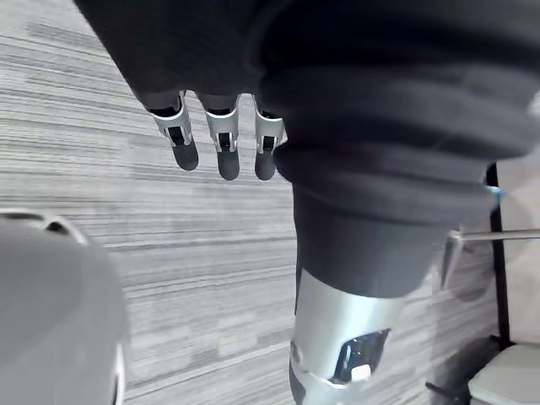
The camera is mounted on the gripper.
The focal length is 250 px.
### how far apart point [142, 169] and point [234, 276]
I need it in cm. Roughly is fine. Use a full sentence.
The Euclidean distance from point [142, 169] to point [234, 276] measures 29 cm.

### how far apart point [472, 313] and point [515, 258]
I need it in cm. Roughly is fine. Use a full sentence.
The Euclidean distance from point [472, 313] to point [515, 258] measures 39 cm.

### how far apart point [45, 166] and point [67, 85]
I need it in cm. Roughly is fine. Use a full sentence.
The Euclidean distance from point [45, 166] to point [67, 85] measures 15 cm.

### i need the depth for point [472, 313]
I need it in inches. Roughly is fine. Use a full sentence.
The distance from the camera to point [472, 313] is 46 in.

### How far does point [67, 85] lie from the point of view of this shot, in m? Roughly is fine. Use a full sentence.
From the lens, point [67, 85] is about 0.44 m away.

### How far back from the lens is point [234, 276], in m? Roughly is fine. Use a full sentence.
In camera coordinates, point [234, 276] has a depth of 0.58 m.

